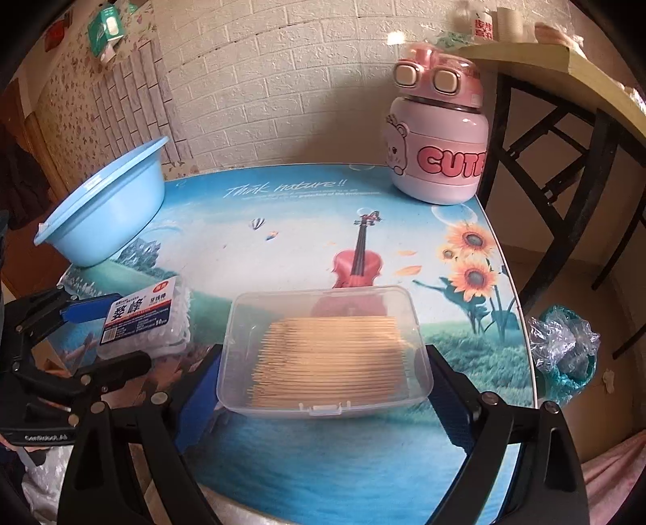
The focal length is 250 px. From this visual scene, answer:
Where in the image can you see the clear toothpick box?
[327, 351]

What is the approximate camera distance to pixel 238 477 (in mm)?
88

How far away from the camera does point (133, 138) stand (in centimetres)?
75.4

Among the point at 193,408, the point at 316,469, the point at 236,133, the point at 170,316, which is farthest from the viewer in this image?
the point at 236,133

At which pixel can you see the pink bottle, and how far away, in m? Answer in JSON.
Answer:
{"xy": [439, 141], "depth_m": 0.170}

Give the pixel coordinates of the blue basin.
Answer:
(108, 201)

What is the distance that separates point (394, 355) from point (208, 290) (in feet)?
0.467

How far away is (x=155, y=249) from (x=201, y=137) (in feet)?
2.557

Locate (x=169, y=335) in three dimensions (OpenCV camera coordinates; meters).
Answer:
(-0.089, 0.034, 0.120)

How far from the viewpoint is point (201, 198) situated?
0.291 metres

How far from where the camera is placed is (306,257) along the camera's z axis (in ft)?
0.622

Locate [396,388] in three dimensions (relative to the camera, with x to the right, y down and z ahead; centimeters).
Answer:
(3.0, 4.6, 9.2)

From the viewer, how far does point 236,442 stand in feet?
0.332

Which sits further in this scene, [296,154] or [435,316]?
[296,154]

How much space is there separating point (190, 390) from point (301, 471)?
65 mm

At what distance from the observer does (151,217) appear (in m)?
0.268

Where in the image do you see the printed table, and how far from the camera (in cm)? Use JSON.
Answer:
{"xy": [306, 225], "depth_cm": 21.7}

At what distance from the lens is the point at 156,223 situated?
0.269m

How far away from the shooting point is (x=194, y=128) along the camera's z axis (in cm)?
71.7

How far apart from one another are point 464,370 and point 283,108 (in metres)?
0.805

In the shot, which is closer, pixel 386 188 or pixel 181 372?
pixel 181 372
